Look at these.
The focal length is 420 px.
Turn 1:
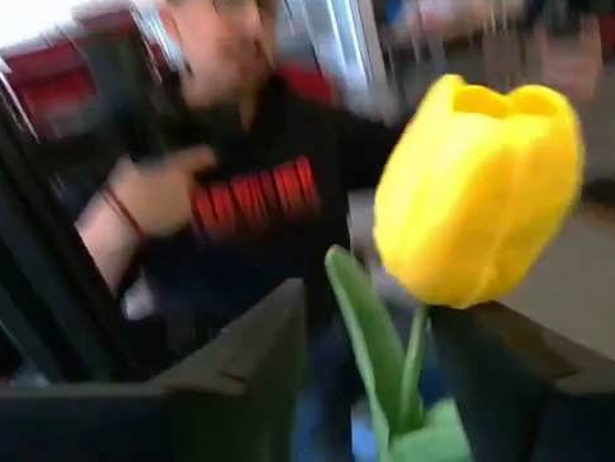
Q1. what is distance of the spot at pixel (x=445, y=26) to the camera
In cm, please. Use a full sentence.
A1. In this image, the depth of the spot at pixel (x=445, y=26) is roughly 276.1 cm.

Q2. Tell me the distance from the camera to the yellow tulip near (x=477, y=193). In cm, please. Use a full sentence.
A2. From the lens, the yellow tulip near (x=477, y=193) is about 7.0 cm away.

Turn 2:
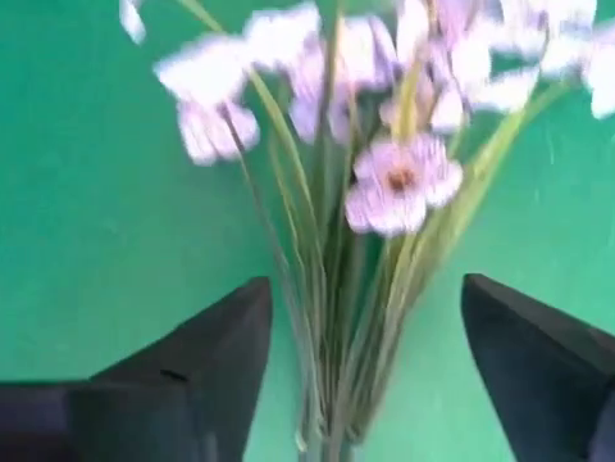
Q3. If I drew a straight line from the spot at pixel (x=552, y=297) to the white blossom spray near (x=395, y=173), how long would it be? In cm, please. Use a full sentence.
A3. The 3D distance between the spot at pixel (x=552, y=297) and the white blossom spray near (x=395, y=173) comes to 8.8 cm.

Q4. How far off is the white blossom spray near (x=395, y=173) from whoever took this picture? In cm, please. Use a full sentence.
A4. The picture puts the white blossom spray near (x=395, y=173) at a depth of 14.7 cm.

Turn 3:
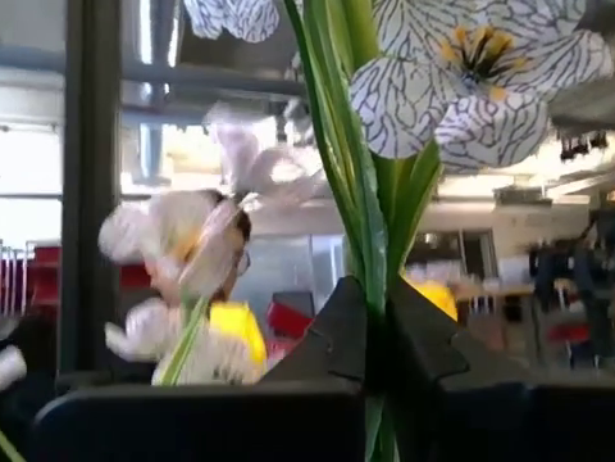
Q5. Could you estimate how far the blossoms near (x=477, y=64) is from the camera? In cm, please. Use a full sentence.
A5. In camera coordinates, the blossoms near (x=477, y=64) have a depth of 8.3 cm.

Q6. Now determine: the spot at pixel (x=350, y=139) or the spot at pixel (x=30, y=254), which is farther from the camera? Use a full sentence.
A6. Of the spot at pixel (x=350, y=139) and the spot at pixel (x=30, y=254), the one with the larger depth is the spot at pixel (x=30, y=254).

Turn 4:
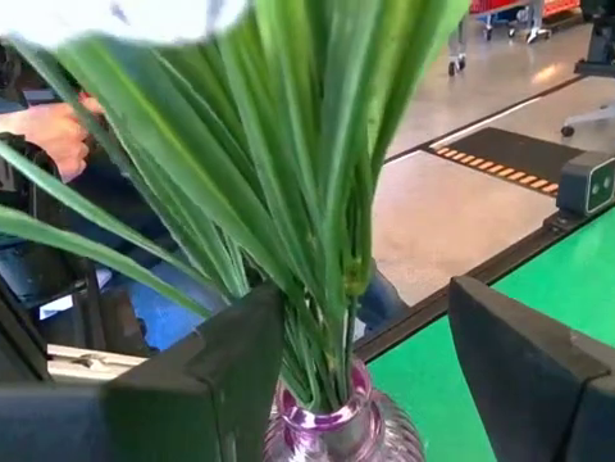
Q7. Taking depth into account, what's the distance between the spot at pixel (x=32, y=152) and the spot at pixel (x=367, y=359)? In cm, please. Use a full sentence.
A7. The spot at pixel (x=32, y=152) and the spot at pixel (x=367, y=359) are 28.9 cm apart.

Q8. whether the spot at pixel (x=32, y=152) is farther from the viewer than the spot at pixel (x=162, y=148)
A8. yes

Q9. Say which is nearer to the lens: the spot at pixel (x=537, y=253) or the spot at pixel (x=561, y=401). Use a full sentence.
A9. Checking the spot at pixel (x=537, y=253) against the spot at pixel (x=561, y=401), the one with less depth is the spot at pixel (x=561, y=401).

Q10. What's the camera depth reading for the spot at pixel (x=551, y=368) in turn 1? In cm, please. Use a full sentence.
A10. Relative to the camera, the spot at pixel (x=551, y=368) in turn 1 sits at a depth of 6.0 cm.

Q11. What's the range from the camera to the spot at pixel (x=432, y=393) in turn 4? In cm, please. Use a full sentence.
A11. From the lens, the spot at pixel (x=432, y=393) in turn 4 is about 26.1 cm away.

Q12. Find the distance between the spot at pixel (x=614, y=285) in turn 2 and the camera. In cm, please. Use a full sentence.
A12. The depth of the spot at pixel (x=614, y=285) in turn 2 is 16.7 cm.

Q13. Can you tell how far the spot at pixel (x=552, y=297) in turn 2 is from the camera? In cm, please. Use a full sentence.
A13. In camera coordinates, the spot at pixel (x=552, y=297) in turn 2 has a depth of 16.7 cm.

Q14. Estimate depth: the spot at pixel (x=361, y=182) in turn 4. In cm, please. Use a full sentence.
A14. The spot at pixel (x=361, y=182) in turn 4 lies at roughly 8.9 cm from the camera.

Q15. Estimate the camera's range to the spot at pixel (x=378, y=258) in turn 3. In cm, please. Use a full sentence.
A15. Measured from the camera, the spot at pixel (x=378, y=258) in turn 3 is 9.3 cm away.

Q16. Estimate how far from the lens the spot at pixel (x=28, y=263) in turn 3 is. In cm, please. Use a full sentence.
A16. As far as I can tell, the spot at pixel (x=28, y=263) in turn 3 is 353.8 cm from the camera.

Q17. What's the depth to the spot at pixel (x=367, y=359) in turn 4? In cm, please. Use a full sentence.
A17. The range from the camera to the spot at pixel (x=367, y=359) in turn 4 is 29.5 cm.

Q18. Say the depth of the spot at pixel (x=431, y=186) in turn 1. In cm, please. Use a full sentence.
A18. The spot at pixel (x=431, y=186) in turn 1 is at a depth of 7.3 cm.

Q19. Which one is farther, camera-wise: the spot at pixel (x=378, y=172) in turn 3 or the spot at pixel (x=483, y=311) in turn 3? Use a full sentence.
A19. Between the spot at pixel (x=483, y=311) in turn 3 and the spot at pixel (x=378, y=172) in turn 3, the one that lies farther from the camera is the spot at pixel (x=483, y=311) in turn 3.

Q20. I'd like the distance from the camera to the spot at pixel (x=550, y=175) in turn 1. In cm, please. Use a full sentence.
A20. In camera coordinates, the spot at pixel (x=550, y=175) in turn 1 has a depth of 6.9 cm.

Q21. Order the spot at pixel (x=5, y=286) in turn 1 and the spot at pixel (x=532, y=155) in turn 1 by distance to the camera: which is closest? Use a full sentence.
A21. Of the spot at pixel (x=532, y=155) in turn 1 and the spot at pixel (x=5, y=286) in turn 1, the one nearer the lens is the spot at pixel (x=532, y=155) in turn 1.

